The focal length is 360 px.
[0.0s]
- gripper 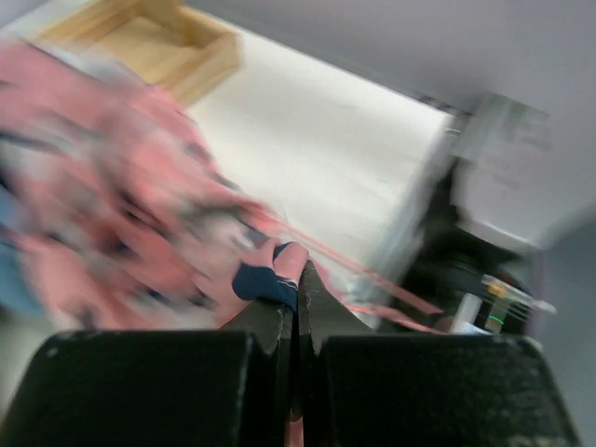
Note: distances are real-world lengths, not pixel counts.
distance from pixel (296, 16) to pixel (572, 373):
61.1 cm.
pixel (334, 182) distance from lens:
44.8 cm.
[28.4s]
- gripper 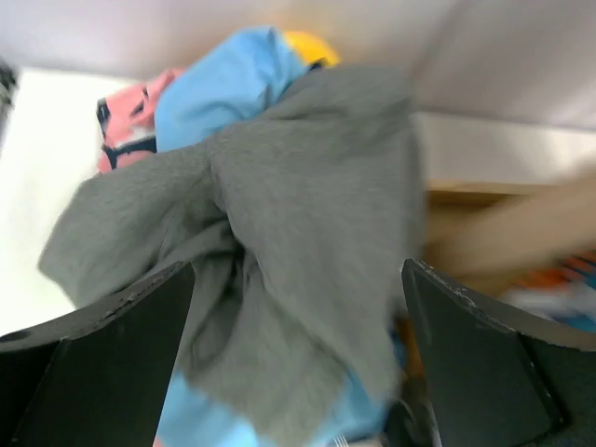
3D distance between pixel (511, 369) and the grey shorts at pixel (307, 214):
21.2 cm.
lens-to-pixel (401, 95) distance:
38.3 cm.
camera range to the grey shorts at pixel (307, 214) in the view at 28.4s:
27.8 cm.
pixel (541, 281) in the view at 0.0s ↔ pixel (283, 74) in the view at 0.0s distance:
43.5 cm.
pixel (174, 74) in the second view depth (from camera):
37.8 cm.
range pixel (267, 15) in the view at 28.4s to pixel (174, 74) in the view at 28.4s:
11.8 cm.
